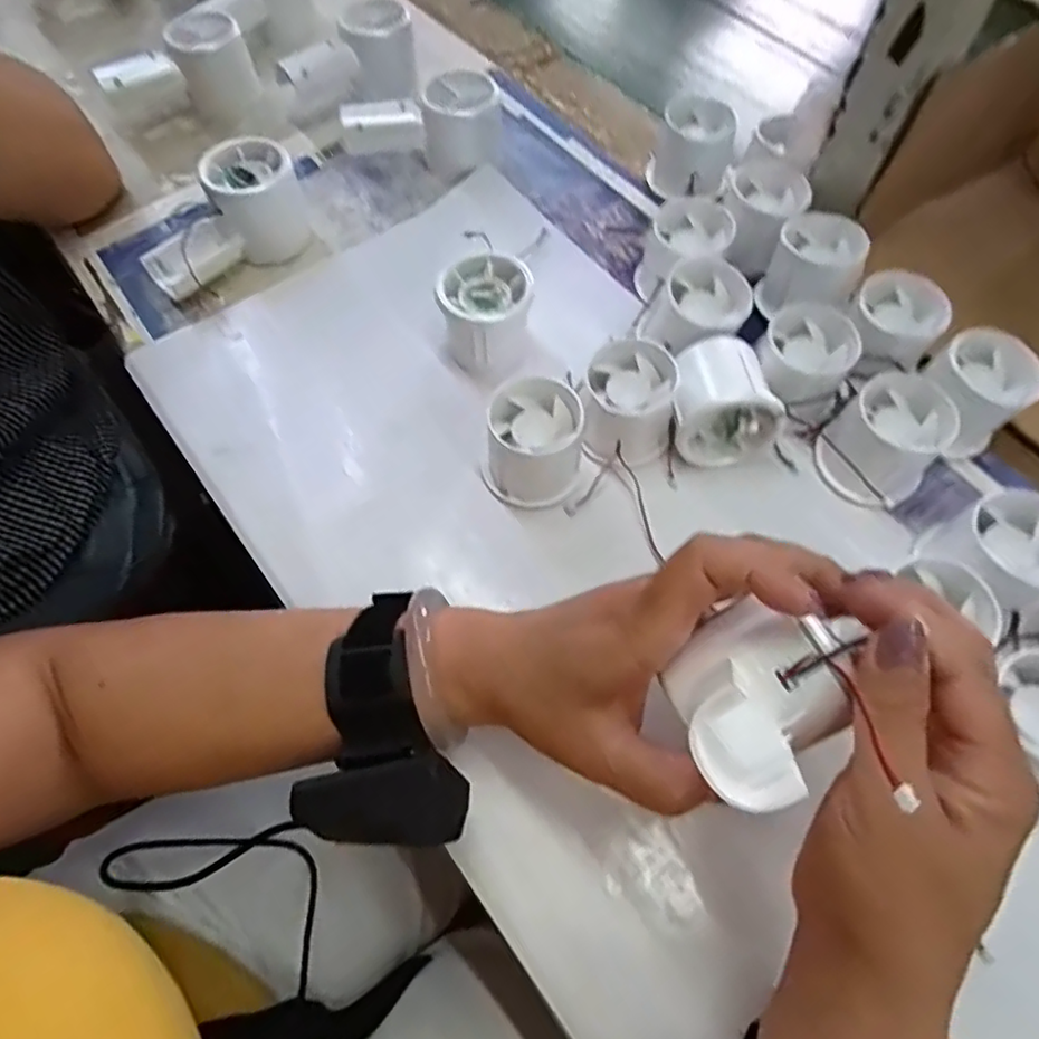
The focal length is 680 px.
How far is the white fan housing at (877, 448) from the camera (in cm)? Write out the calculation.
Opposite edges: (935, 383), (837, 494)
True size ≈ 8.2 cm
Size in pixels = sqrt((935 - 837)^2 + (494 - 383)^2) = 148 px
Distance = focal length * true size / size in pixels = 680 * 8.2 / 148 = 37.7 cm
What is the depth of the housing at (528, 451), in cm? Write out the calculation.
Opposite edges: (533, 376), (533, 509)
True size ≈ 7.4 cm
Size in pixels = 509 - 376 = 133 px
Distance = focal length * true size / size in pixels = 680 * 7.4 / 133 = 37.8 cm
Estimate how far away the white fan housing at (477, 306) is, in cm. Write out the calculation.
Opposite edges: (483, 252), (483, 376)
True size ≈ 7.6 cm
Size in pixels = 376 - 252 = 124 px
Distance = focal length * true size / size in pixels = 680 * 7.6 / 124 = 41.7 cm
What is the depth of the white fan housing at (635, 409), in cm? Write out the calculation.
Opposite edges: (630, 338), (631, 465)
True size ≈ 7.2 cm
Size in pixels = sqrt((631 - 630)^2 + (465 - 338)^2) = 127 px
Distance = focal length * true size / size in pixels = 680 * 7.2 / 127 = 38.6 cm
